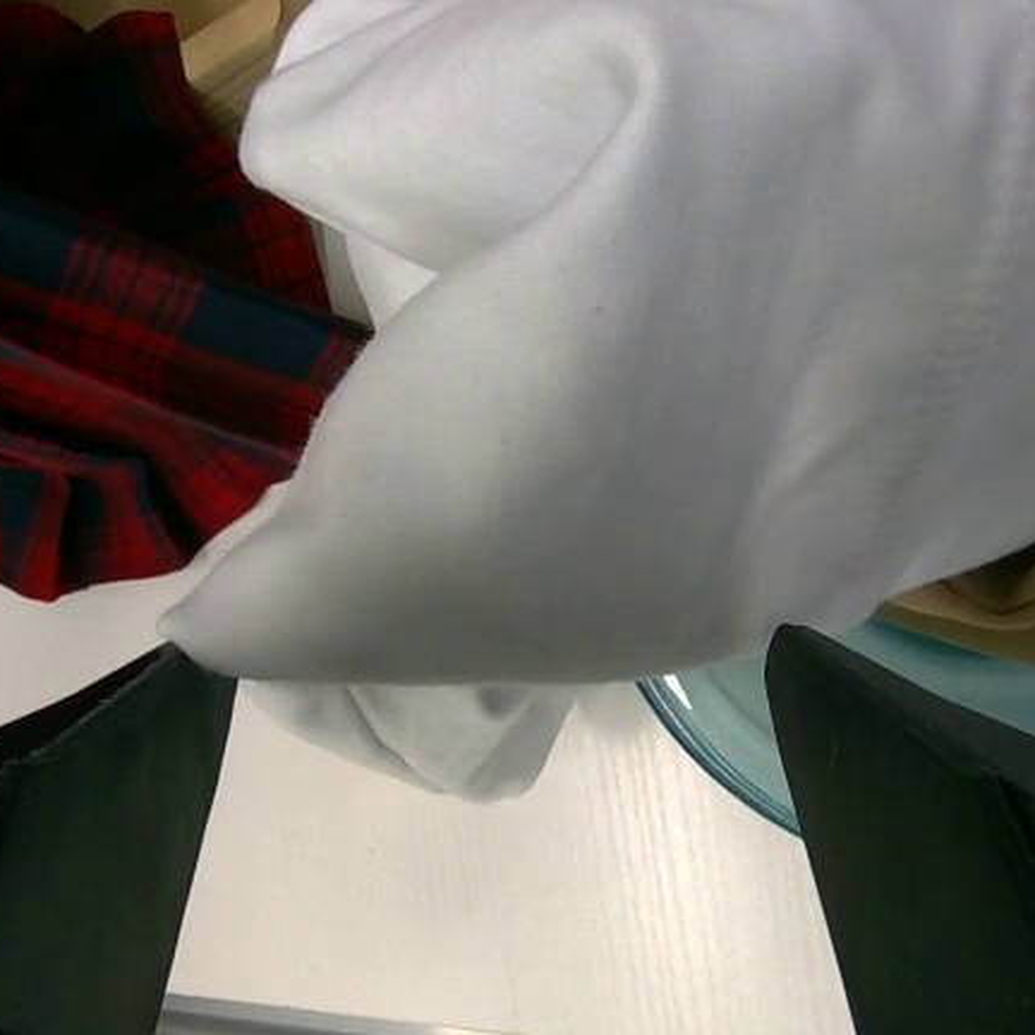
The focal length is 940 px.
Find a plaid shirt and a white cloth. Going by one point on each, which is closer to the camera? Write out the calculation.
Plaid shirt: at (29, 324), depth ≈ 28.5 cm
White cloth: at (791, 271), depth ≈ 12.8 cm
Compare the depths: 12.8 < 28.5
Answer: white cloth
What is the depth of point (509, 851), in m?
0.329
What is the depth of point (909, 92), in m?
0.123
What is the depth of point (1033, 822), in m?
0.076
